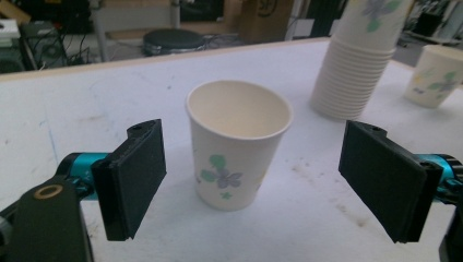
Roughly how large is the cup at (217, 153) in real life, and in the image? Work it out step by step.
Real span ≈ 9.5 cm
Endpoints: (198, 193), (251, 83)
Span in pixels = √((251 − 198)² + (193 − 83)²) = 122 px
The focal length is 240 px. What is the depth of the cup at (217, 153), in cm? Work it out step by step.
Distance from the camera = focal length × real span / span in pixels = 240 × 9.5 / 122 = 18.7 cm
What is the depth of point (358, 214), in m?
0.196
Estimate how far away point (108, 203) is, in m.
0.070
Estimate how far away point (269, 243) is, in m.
0.167
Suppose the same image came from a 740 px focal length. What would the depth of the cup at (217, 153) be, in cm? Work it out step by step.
Distance from the camera = focal length × real span / span in pixels = 740 × 9.5 / 122 = 57.6 cm
